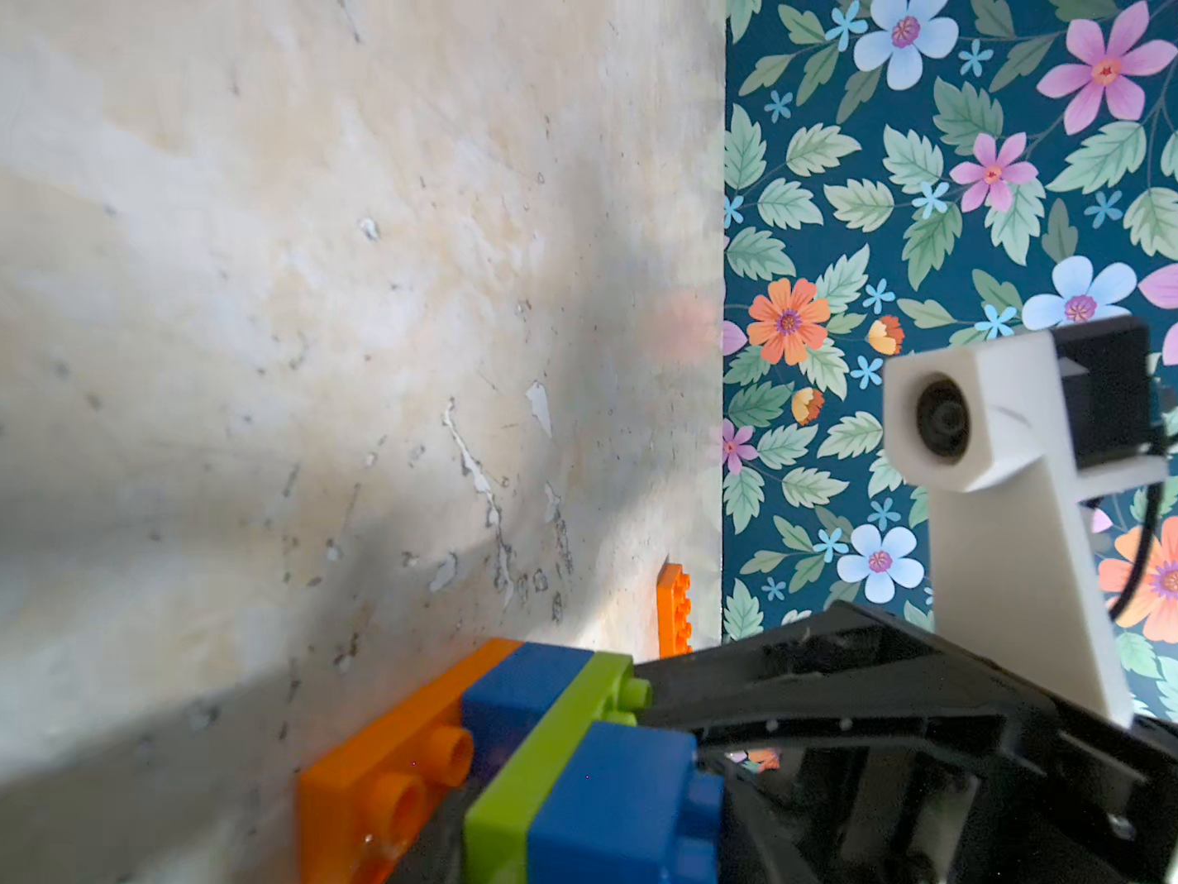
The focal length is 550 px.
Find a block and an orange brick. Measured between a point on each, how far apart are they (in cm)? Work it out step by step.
Block: at (623, 865), depth ≈ 7.0 cm
Orange brick: at (369, 793), depth ≈ 9.2 cm
Offset in the image plane ≈ 4.1 cm
Depth offset = 9.2 - 7.0 = 2.2 cm
Total distance = √(offset in the image plane² + depth offset²) = √(4.1² + 2.2²) = 4.7 cm
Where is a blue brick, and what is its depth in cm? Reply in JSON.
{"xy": [518, 690], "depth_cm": 11.9}
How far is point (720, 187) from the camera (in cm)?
53.8
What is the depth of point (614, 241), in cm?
23.5
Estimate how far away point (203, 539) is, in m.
0.075
